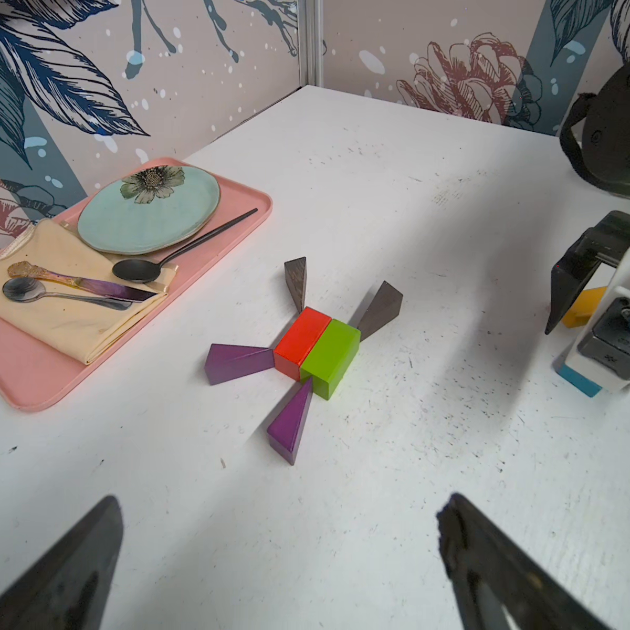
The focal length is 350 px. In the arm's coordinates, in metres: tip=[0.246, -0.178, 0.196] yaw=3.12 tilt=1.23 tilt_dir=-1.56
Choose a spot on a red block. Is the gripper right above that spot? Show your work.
Red block: at (304, 333)
Spot straight below the gripper: (310, 601)
Error right in the picture ≈ 0.008 m
Error up in the picture ≈ 0.182 m
Picture right, in the arm's axes = (cos(yaw), sin(yaw)) = (cos(3.12), sin(3.12)) = (-1.000, 0.022)
Picture up, in the arm's axes = (-sin(yaw), cos(yaw)) = (-0.022, -1.000)
Move = error right * picture right + error up * picture up = 0.008 * (-1.000, 0.022) + 0.182 * (-0.022, -1.000) = (-0.012, -0.182) m
Target = tip + move = (0.246, -0.178) + (-0.012, -0.182) = (0.234, -0.360) m
Length of the move = sqrt((-0.012)^2 + (-0.182)^2) = 0.182 m
Lined up (within 0.02 m)? 0.182 >= 0.02, so no
